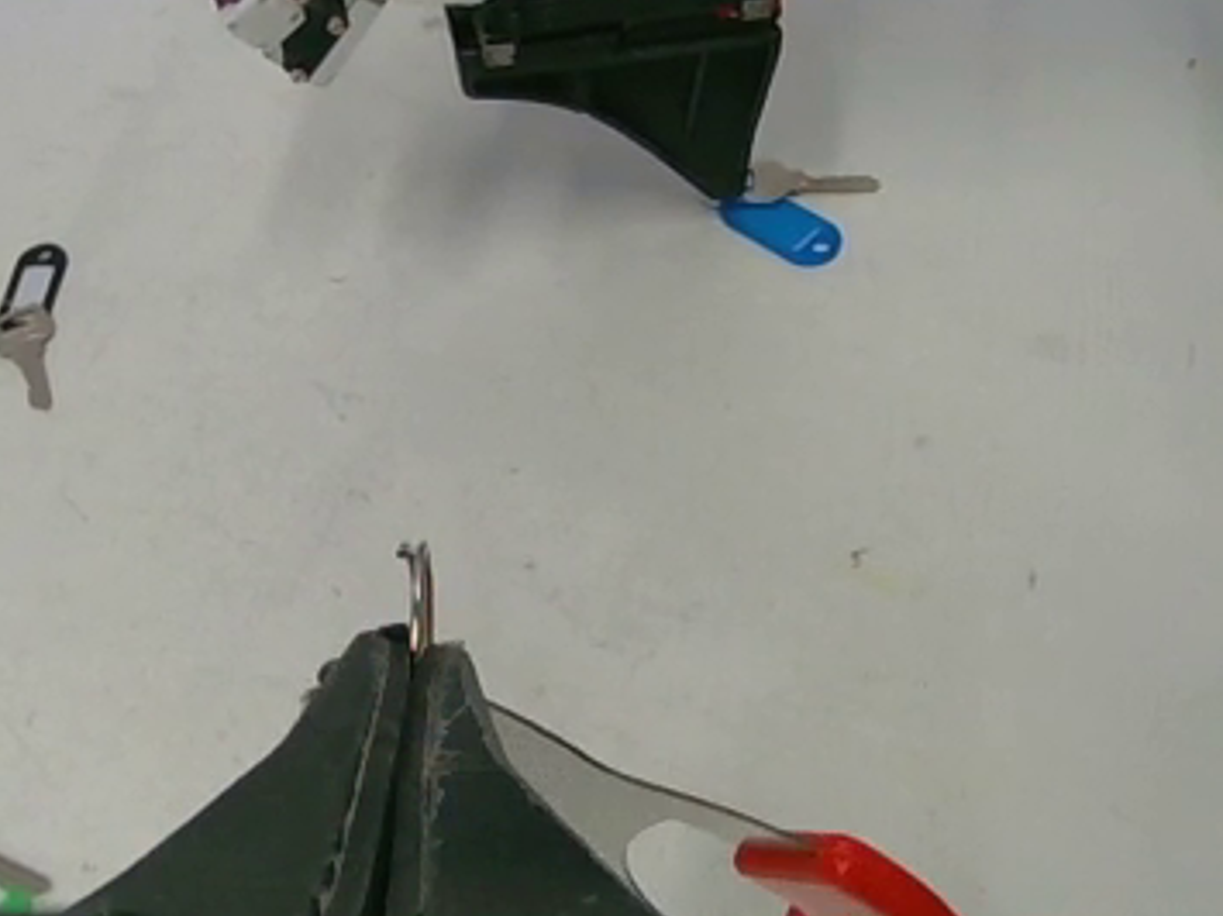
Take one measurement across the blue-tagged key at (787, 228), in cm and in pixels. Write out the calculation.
True span ≈ 4.4 cm
Edges: (736, 199), (838, 257)
Span in pixels = √((838 − 736)² + (257 − 199)²) = 117 px
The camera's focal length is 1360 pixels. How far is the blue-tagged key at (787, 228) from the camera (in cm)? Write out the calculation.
Depth = focal length × true span / span in pixels = 1360 × 4.4 / 117 = 51.1 cm
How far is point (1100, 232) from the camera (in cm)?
45.9
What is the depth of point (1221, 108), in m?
0.48
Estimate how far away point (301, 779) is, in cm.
10.2
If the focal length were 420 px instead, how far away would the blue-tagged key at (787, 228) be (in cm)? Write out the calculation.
Depth = focal length × true span / span in pixels = 420 × 4.4 / 117 = 15.8 cm
